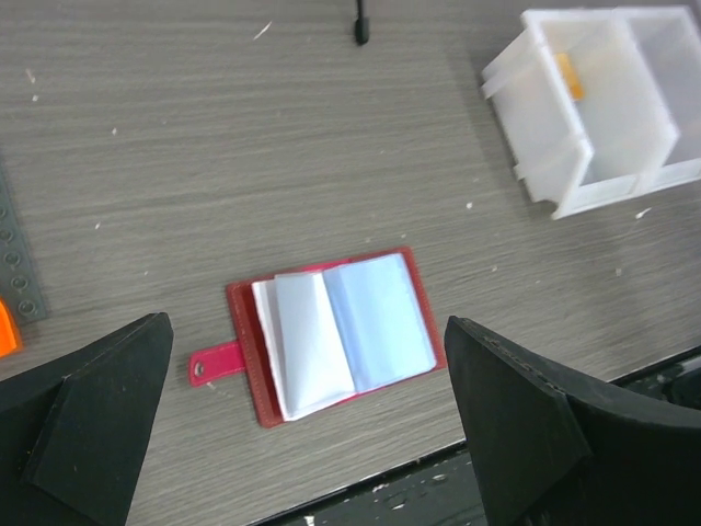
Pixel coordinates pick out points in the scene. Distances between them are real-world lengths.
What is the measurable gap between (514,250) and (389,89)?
190mm

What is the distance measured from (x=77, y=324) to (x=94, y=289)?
25 millimetres

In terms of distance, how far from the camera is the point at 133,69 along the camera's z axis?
347mm

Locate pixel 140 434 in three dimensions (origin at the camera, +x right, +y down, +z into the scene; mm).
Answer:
(-55, 45, 120)

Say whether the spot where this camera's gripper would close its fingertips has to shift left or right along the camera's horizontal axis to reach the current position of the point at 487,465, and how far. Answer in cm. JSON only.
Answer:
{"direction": "right", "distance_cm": 4.8}

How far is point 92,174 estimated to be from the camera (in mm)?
317

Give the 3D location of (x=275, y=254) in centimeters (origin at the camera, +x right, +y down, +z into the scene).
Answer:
(-5.8, -0.6, 35.8)

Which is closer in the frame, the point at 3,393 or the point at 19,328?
the point at 3,393

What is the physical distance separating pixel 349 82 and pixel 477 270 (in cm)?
20.3

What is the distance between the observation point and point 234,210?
1.159 feet

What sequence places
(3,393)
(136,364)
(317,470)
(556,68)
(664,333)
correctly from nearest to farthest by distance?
(3,393) < (136,364) < (317,470) < (556,68) < (664,333)

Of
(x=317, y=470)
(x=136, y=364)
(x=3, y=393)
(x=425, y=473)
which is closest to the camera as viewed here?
(x=3, y=393)

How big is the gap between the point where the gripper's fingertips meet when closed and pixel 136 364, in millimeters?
52

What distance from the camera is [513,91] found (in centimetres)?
45.7

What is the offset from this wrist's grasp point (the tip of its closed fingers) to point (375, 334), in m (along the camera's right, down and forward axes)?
(0.033, 0.036, 0.215)

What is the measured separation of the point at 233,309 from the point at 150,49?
214mm

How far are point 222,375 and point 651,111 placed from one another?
1.468ft

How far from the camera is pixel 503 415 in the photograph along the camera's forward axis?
0.107m

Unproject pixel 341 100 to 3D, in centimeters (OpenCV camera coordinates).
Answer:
(-0.9, -14.4, 41.8)

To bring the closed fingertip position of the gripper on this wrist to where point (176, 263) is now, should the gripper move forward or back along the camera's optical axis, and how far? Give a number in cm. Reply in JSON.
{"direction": "forward", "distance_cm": 17.8}

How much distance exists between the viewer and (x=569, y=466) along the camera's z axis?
0.081 m

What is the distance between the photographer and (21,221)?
0.955ft

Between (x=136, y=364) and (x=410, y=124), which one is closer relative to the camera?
(x=136, y=364)

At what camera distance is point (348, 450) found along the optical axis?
34.4cm

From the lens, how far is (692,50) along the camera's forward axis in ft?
1.735

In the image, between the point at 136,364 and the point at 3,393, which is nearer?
the point at 3,393

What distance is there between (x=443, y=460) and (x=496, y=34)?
17.19 inches
